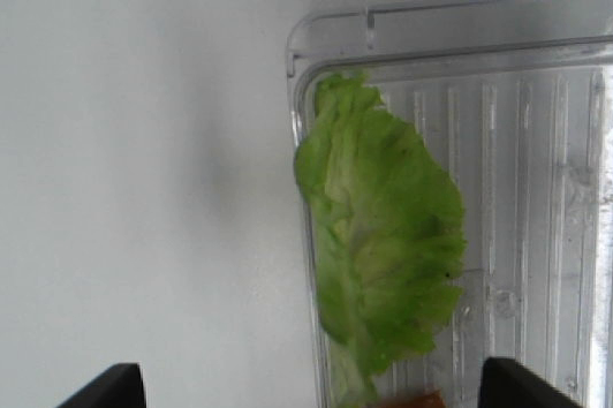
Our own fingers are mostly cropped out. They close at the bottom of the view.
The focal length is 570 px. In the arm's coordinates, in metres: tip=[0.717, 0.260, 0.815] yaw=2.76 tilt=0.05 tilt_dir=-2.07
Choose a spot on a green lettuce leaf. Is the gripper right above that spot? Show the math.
Green lettuce leaf: at (376, 242)
Where the gripper would land: (305, 268)
Gap right in the image ≈ 0.023 m
Gap up in the image ≈ 0.013 m
Image right, in the arm's axes = (cos(yaw), sin(yaw)) = (cos(2.76), sin(2.76)) = (-0.928, 0.372)
Image up, in the arm's axes = (-sin(yaw), cos(yaw)) = (-0.372, -0.928)
Move = gap right × image right + gap up × image up = 0.023 × (-0.928, 0.372) + 0.013 × (-0.372, -0.928) = (-0.026, -0.004) m
New position = tip + move = (0.717, 0.260) + (-0.026, -0.004) = (0.691, 0.256) m
Length of the move = √((-0.026)² + (-0.004)²) = 0.026 m
Lined up (within 0.02 m)? 0.026 ≥ 0.02, so no
